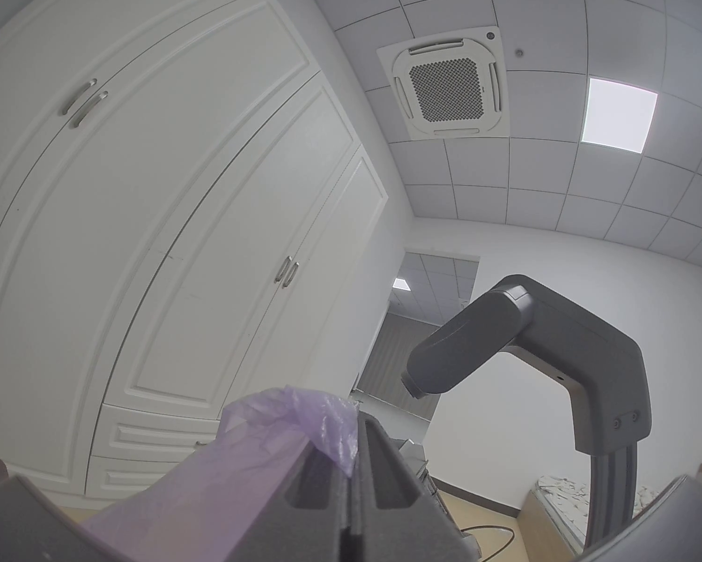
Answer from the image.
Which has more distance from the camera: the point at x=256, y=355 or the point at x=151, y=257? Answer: point at x=256, y=355
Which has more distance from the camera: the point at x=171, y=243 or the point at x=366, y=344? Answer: point at x=366, y=344
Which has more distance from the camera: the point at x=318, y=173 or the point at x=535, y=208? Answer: point at x=535, y=208
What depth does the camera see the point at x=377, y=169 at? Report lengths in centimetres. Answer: 224.9
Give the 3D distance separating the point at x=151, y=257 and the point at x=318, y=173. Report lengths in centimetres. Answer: 67.0
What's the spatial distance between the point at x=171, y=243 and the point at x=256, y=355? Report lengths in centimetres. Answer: 49.4
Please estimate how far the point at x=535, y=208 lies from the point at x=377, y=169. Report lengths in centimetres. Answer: 172.4
